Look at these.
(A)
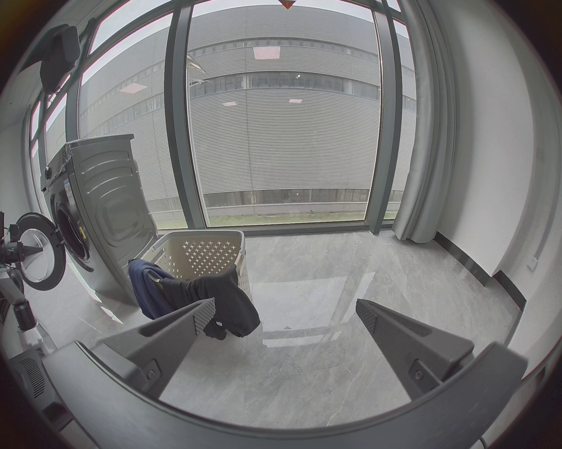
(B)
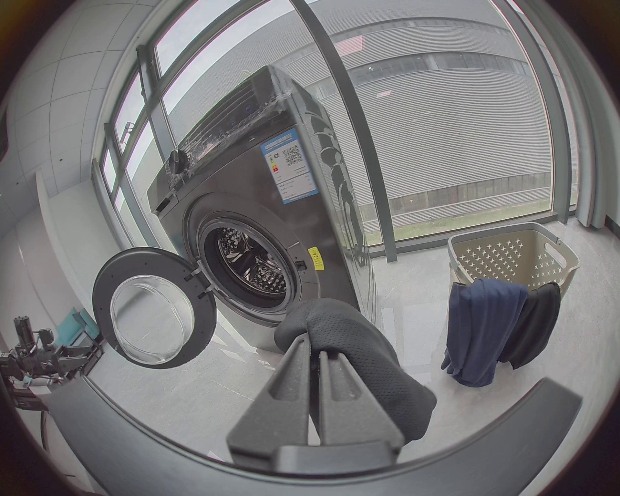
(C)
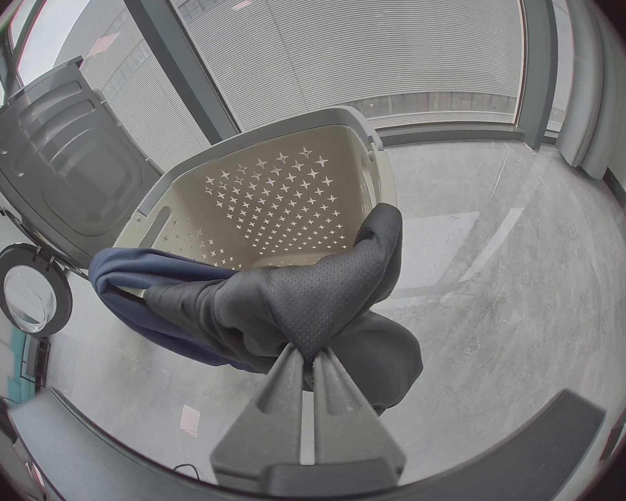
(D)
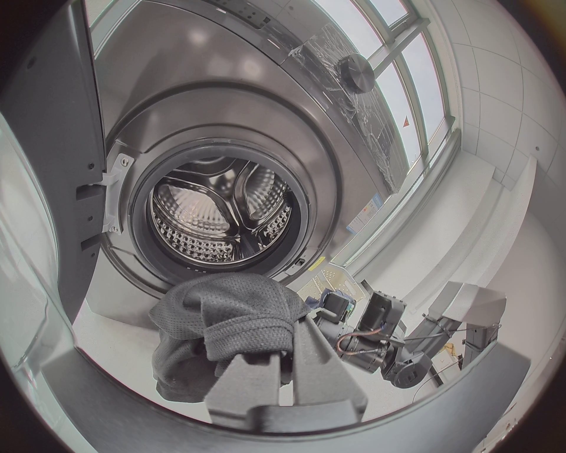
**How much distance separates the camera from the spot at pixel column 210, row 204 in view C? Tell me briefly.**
14.5 inches.

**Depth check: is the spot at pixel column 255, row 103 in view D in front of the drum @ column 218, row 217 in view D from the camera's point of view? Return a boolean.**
True

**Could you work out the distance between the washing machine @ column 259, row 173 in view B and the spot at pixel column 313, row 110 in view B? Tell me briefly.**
8.0 inches

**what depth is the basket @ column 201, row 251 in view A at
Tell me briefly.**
24.8 inches, roughly.

